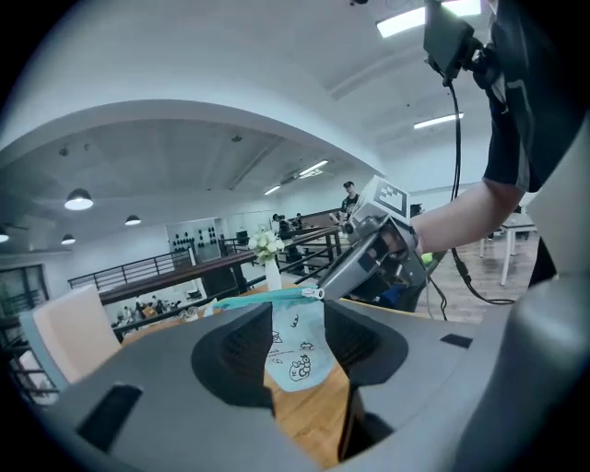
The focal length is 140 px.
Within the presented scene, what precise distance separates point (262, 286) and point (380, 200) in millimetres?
891

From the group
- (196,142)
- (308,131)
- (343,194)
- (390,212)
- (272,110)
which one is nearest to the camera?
(390,212)

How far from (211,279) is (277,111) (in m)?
4.540

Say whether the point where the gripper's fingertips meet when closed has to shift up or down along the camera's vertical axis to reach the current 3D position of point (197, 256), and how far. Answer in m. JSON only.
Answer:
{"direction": "down", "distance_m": 0.873}

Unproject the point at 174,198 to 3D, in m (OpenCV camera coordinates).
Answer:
(-4.407, -1.318, 4.035)

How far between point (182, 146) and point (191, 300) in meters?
4.549

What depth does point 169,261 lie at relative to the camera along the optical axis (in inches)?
165.75

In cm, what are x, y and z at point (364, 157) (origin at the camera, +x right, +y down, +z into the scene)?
(150.3, -172.0, 267.2)

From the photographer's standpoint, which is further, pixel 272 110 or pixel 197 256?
pixel 197 256

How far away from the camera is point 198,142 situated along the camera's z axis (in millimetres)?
2438

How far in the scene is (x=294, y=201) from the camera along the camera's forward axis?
6363 millimetres

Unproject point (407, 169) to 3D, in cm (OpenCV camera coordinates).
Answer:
(345.3, -206.1, 345.5)

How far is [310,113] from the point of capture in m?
1.506

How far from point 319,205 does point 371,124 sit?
350.7 centimetres

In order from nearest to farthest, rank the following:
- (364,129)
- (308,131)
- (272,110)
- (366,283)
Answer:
1. (366,283)
2. (272,110)
3. (308,131)
4. (364,129)

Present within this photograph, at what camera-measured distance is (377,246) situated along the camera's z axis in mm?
156

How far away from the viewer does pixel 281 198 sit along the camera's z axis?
6.427m

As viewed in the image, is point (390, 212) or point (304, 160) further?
point (304, 160)

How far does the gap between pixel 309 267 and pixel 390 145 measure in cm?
459.3

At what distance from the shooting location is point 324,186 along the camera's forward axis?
553.9cm

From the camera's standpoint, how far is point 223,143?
2.784 m

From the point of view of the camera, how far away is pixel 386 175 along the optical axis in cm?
395.2

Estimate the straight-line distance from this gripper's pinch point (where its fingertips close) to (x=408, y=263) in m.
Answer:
0.150

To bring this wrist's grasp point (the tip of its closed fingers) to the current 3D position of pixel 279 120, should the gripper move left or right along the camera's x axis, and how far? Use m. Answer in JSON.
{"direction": "left", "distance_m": 0.172}

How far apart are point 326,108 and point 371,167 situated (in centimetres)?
184.4

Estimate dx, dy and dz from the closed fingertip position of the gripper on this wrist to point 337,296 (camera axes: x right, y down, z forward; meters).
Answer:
(0.038, 0.015, 0.035)

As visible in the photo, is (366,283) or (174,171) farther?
(174,171)
